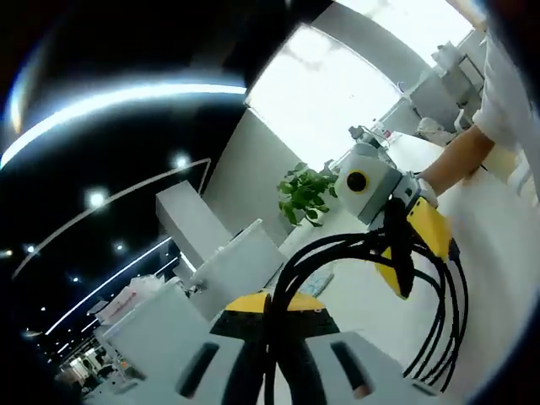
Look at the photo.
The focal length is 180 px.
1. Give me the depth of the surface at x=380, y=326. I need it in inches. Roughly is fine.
6 inches
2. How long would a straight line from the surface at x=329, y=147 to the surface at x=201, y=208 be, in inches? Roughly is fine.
93 inches
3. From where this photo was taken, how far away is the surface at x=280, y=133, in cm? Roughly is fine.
265 centimeters
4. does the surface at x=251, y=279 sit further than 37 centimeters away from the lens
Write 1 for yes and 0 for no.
1
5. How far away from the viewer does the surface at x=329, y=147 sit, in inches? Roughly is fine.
92 inches
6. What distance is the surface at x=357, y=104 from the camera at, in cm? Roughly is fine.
187 centimeters
